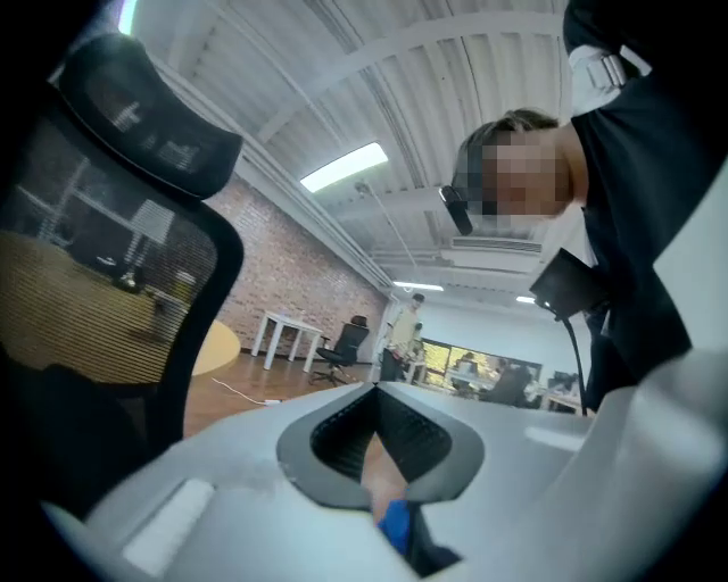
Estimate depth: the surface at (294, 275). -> Around 9.5 feet.
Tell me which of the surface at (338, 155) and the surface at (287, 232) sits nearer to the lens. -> The surface at (338, 155).
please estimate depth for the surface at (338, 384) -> Around 6.6 feet.
